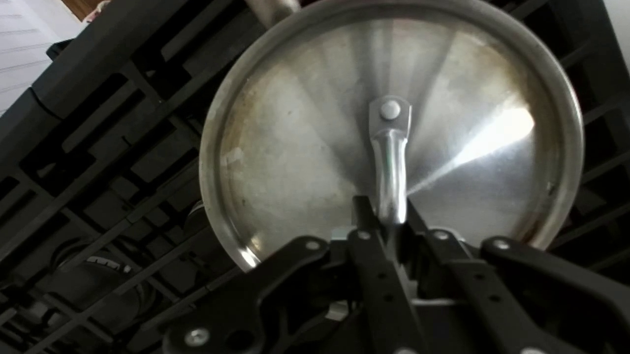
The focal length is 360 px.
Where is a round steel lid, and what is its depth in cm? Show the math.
Position in the image: (443, 53)
Endpoints: (202, 140), (579, 114)
Apparent span = √((579 - 202)² + (140 - 114)²) = 378 px
Real span ≈ 18.5 cm
Distance = focal length · real span / apparent span = 360 · 18.5 / 378 = 17.6 cm
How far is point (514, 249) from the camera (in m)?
0.117
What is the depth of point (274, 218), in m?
0.196
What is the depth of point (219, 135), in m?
0.191
